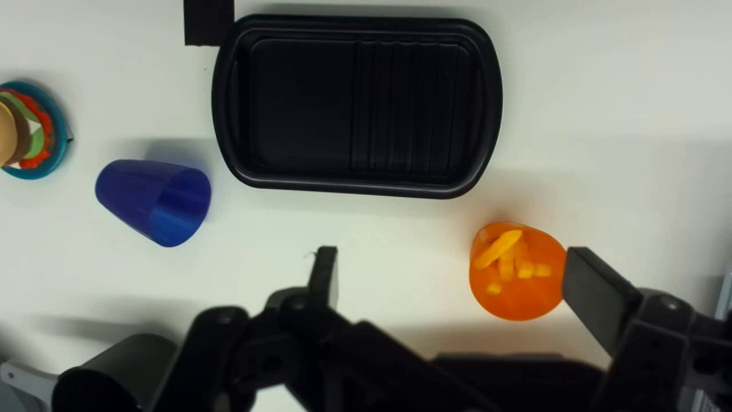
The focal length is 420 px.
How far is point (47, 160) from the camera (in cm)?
43.3
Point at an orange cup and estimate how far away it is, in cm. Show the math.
Pixel: (517, 284)
Opposite edges: (512, 319), (520, 224)
Apparent size = √((520 - 512)² + (319 - 224)²) = 95 px
Real size ≈ 8.4 cm
Depth = focal length × real size / apparent size = 420 × 8.4 / 95 = 37.1 cm
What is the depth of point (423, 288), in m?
0.429
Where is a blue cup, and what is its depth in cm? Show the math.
Pixel: (153, 193)
Opposite edges: (132, 228), (171, 163)
Apparent size = √((171 - 132)² + (228 - 163)²) = 76 px
Real size ≈ 6.6 cm
Depth = focal length × real size / apparent size = 420 × 6.6 / 76 = 36.5 cm
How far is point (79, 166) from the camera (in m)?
0.445
